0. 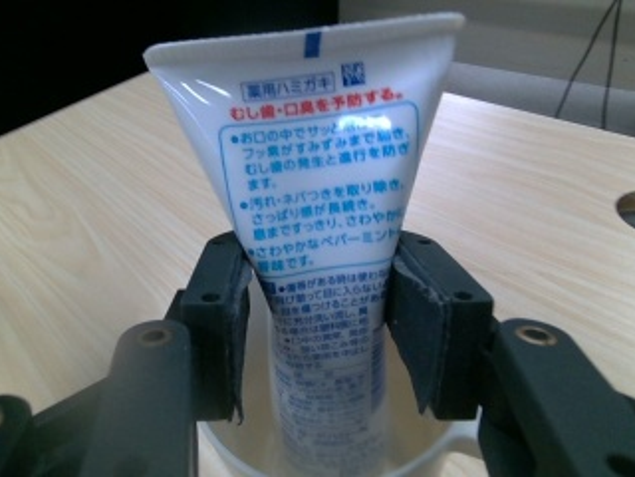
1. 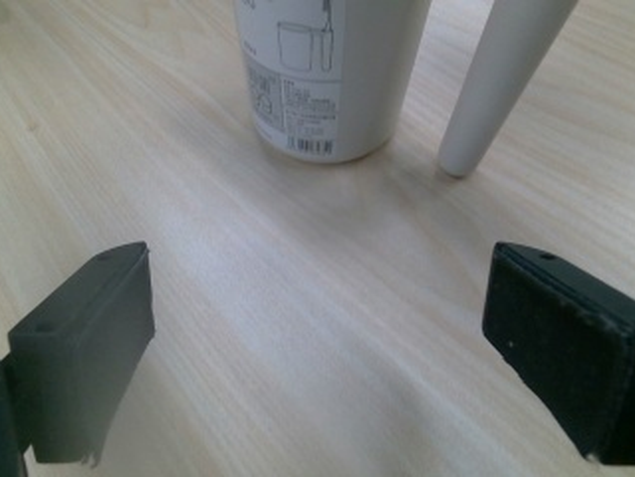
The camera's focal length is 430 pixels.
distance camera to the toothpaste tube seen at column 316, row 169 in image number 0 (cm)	8.2
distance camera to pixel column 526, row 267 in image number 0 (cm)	26.5
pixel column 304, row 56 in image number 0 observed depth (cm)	7.5
